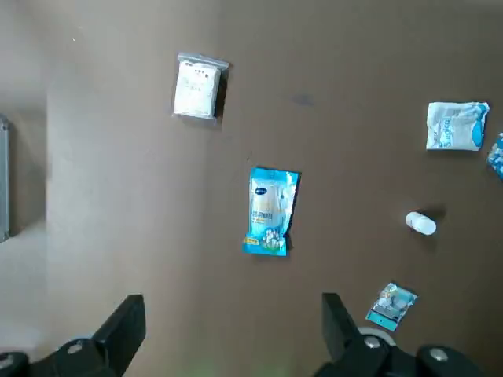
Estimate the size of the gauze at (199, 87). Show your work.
Physical size ≈ 11.5 cm
Endpoints: (195, 117), (204, 55)
Apparent size = √((204 - 195)² + (117 - 55)²) = 63 px
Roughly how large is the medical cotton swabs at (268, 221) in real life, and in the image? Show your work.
Physical size ≈ 17.5 cm
Endpoints: (263, 255), (276, 169)
Apparent size = √((276 - 263)² + (255 - 169)²) = 87 px
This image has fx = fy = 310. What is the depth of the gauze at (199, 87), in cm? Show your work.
Distance = focal length × physical size / apparent size = 310 × 11.5 / 63 = 56.6 cm
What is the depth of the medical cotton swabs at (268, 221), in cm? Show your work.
Distance = focal length × physical size / apparent size = 310 × 17.5 / 87 = 62.4 cm
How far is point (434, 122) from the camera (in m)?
0.578
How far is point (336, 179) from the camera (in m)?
0.608
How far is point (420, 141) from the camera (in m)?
0.594
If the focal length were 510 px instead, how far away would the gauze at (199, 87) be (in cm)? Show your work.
Distance = focal length × physical size / apparent size = 510 × 11.5 / 63 = 93.1 cm
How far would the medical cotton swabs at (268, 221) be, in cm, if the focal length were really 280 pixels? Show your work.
Distance = focal length × physical size / apparent size = 280 × 17.5 / 87 = 56.3 cm
